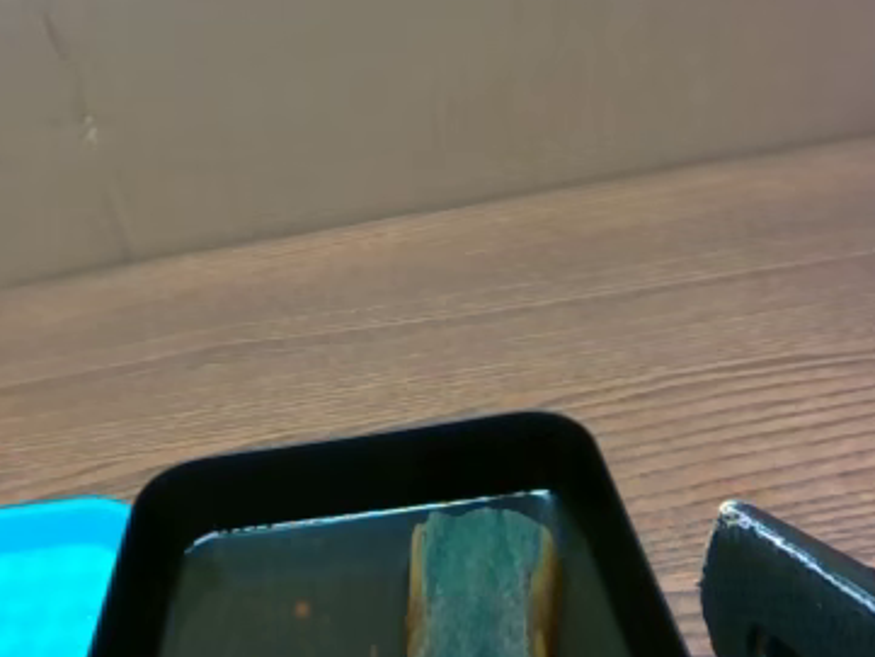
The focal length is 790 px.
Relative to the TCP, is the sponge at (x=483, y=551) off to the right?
yes

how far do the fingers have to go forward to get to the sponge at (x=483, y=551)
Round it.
14 cm

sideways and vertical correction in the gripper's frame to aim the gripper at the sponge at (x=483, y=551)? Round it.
6 cm right / 14 cm down

